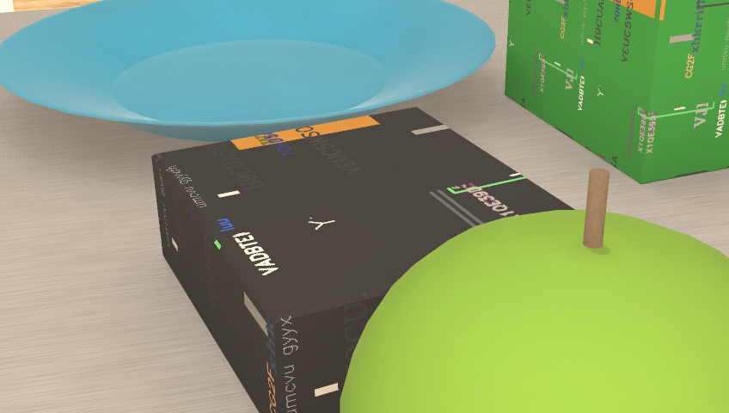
The depth at point 77,0 is 69.4 in.
The z-distance from the camera to the plate near 241,61 is 15.6 in.
From the lens, point 229,344 is about 8.2 in away.
The distance from the camera to point 605,156 is 12.1 in.
The camera is separated from point 572,362 by 4.5 in.
From point 572,362 to point 456,71 it is 9.1 in.
